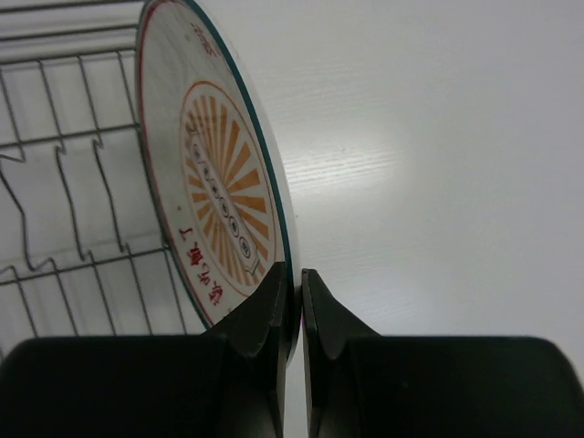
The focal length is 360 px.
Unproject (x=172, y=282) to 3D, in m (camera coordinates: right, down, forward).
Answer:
(-0.120, 0.056, 0.339)

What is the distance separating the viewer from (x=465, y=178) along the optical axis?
385 millimetres

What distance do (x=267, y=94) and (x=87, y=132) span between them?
6.34 inches

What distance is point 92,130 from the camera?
306mm

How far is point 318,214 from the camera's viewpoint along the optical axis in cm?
35.9

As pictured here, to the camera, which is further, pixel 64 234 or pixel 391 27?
pixel 391 27

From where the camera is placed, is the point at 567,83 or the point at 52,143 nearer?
the point at 52,143

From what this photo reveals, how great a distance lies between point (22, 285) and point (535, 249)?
0.532m

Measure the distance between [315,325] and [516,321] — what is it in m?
0.434

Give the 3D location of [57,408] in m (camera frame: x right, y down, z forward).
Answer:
(-0.020, 0.016, 0.030)

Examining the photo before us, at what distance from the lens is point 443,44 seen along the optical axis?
0.361 metres

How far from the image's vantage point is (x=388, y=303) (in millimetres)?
388

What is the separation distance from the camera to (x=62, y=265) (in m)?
0.319

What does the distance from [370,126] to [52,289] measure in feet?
1.099

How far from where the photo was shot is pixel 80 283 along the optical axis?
324 millimetres

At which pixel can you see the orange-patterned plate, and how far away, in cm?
[214,202], 19.7 cm

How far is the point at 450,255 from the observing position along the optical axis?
395mm

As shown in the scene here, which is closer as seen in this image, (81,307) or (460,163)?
(81,307)
